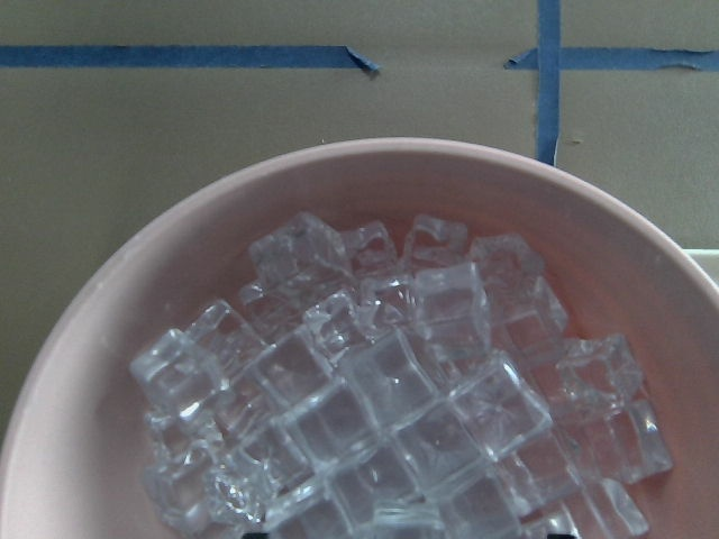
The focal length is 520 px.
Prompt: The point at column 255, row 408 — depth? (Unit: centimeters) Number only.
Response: 16.9

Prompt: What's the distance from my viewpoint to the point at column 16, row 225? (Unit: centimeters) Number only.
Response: 23.3

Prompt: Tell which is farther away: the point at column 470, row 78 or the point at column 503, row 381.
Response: point at column 470, row 78

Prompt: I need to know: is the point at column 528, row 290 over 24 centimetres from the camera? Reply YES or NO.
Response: NO

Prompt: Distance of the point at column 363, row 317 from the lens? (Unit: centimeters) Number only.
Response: 16.9

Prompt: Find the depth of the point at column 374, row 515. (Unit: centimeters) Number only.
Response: 16.1

